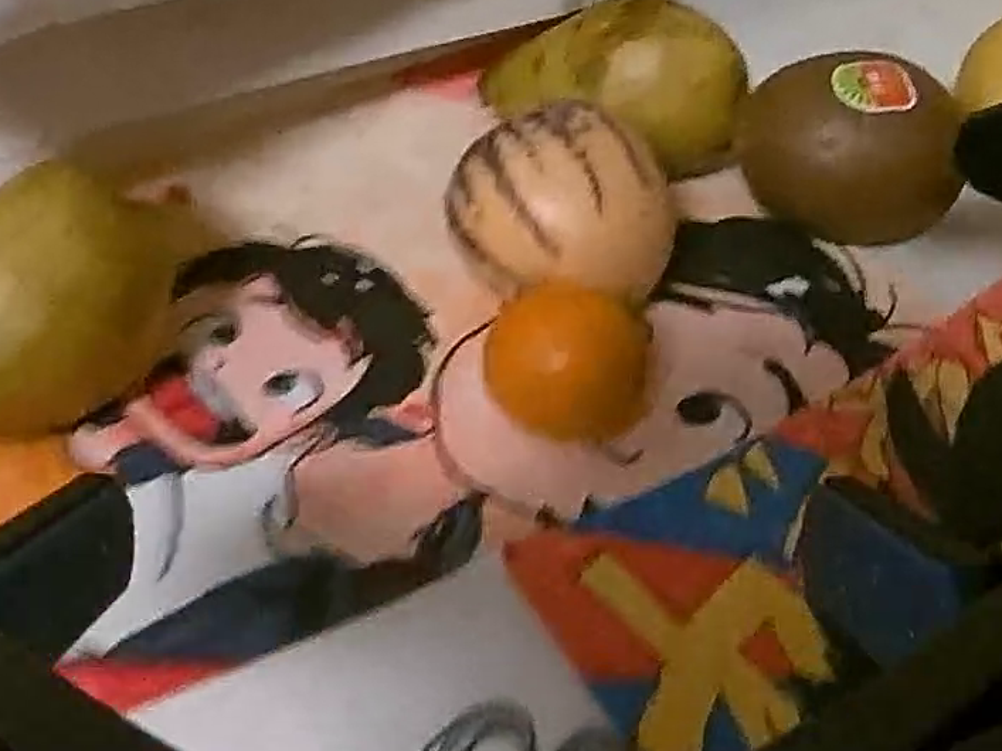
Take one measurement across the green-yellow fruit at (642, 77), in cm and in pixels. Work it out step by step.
True span ~ 6.1 cm
Opposite edges: (529, 38), (735, 110)
Span in pixels = sqrt((735 - 529)**2 + (110 - 38)**2) = 218 px
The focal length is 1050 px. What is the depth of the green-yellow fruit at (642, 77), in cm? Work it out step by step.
Distance = focal length * true span / span in pixels = 1050 * 6.1 / 218 = 29.4 cm
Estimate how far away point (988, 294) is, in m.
0.250
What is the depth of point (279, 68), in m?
0.270
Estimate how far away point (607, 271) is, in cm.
23.1
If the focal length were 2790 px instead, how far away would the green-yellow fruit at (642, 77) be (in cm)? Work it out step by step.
Distance = focal length * true span / span in pixels = 2790 * 6.1 / 218 = 78.1 cm
